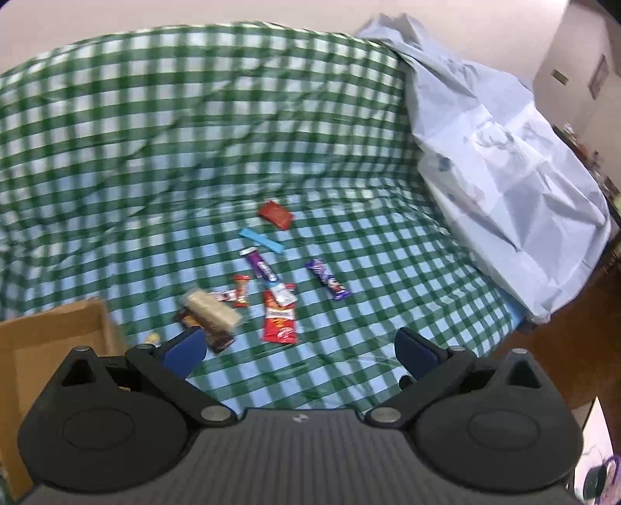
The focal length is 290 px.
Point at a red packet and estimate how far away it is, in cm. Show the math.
Location: (275, 213)
Edge pixels: (261, 205), (291, 224)
Size in the image = √((291 - 261)² + (224 - 205)²) = 36 px
Real size ≈ 9.0 cm
Depth = focal length × real size / size in the image = 290 × 9.0 / 36 = 72.5 cm
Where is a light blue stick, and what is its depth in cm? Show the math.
Location: (260, 239)
Edge pixels: (240, 230), (283, 251)
Size in the image = √((283 - 240)² + (251 - 230)²) = 48 px
Real size ≈ 11.4 cm
Depth = focal length × real size / size in the image = 290 × 11.4 / 48 = 68.9 cm
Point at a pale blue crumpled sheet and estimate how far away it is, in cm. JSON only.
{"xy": [504, 175], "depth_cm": 77.2}
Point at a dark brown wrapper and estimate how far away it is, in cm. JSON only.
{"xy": [217, 336], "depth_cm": 51.3}
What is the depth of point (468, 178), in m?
0.762
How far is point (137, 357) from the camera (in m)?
0.082
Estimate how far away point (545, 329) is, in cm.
83.9
